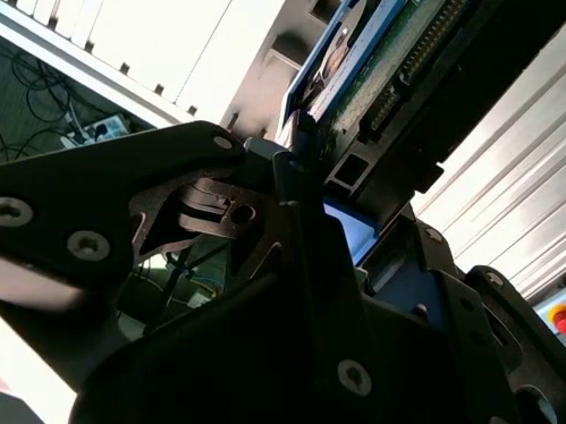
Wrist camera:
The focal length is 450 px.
Operator: What is the depth value of the spot at (x=326, y=304)?
Robot: ~7.9 cm
Operator: Please give distance of the spot at (x=113, y=113) from the spot at (x=326, y=304).
Robot: ~148.8 cm
Operator: From the camera, how far is the spot at (x=474, y=15)?
Robot: ~9.9 cm
Operator: Depth of the spot at (x=269, y=232) from the viewer?
Robot: ~10.3 cm
Operator: What is the distance between the camera and the spot at (x=562, y=176)?
Robot: ~47.8 cm
Operator: distance from camera to the spot at (x=529, y=389)?
Robot: ~10.1 cm
Operator: Guess how far the spot at (x=113, y=113) is from the lens.
Robot: ~142.6 cm
